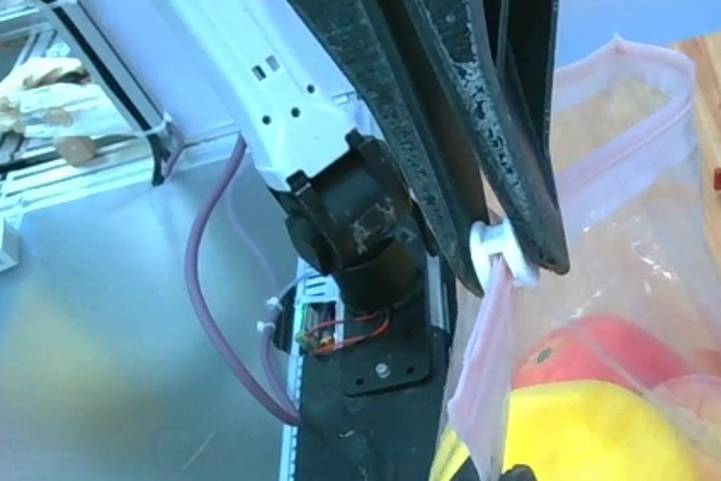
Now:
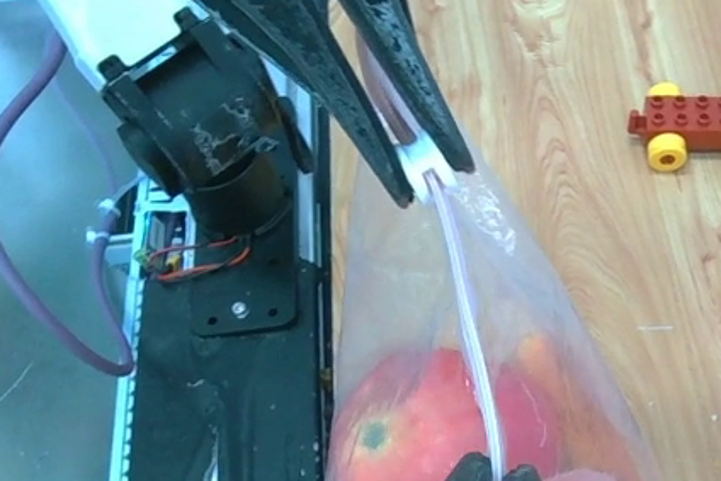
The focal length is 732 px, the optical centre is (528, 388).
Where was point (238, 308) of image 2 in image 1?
[381, 369]
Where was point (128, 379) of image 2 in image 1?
[291, 436]
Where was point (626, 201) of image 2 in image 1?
[719, 247]
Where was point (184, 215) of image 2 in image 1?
[334, 302]
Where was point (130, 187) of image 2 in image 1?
[290, 287]
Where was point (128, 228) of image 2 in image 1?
[289, 319]
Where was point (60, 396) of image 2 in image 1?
[236, 456]
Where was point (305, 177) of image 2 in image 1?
[433, 259]
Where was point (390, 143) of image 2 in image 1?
moved
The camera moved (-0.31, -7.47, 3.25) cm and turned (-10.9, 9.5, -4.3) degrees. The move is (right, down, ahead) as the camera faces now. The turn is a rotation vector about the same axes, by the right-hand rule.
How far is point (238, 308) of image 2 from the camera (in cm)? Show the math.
Same point in image 1: (381, 369)
Lens distortion: small
With the camera's turn undone = (381, 369) rotated by (10.9, -9.5, 4.3) degrees = (251, 206)
Parallax in y = 206 - 308 = -102 px
Pixels from centre = 206 - 388 = -182 px
Depth = (focal length * move down - pixels from centre * move ahead) / parallax = (732 * (-7.47) - (-182) * 3.25) / (-102) = (-5468.04 - (-591.5)) / (-102) = -4876.54 / (-102) = 47.8 cm
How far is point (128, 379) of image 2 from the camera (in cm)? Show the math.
Same point in image 1: (291, 436)
Lens distortion: small
With the camera's turn undone = (291, 436) rotated by (10.9, -9.5, 4.3) degrees = (147, 270)
Parallax in y = 270 - 379 = -109 px
Pixels from centre = 270 - 388 = -118 px
Depth = (focal length * move down - pixels from centre * move ahead) / parallax = (732 * (-7.47) - (-118) * 3.25) / (-109) = (-5468.04 - (-383.5)) / (-109) = -5084.54 / (-109) = 46.6 cm
